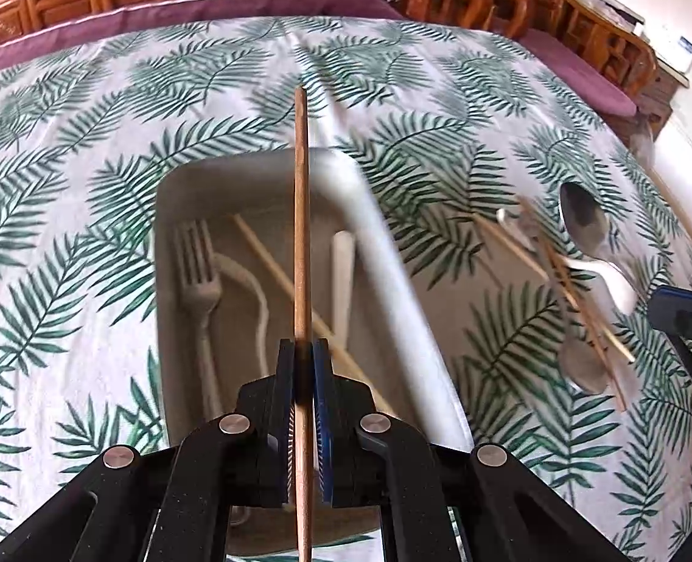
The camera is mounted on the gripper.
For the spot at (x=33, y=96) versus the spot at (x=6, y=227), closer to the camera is the spot at (x=6, y=227).
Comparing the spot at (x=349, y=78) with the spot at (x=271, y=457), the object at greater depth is the spot at (x=349, y=78).
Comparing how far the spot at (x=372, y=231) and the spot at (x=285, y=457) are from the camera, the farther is the spot at (x=372, y=231).
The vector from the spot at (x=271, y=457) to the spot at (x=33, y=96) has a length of twenty inches.
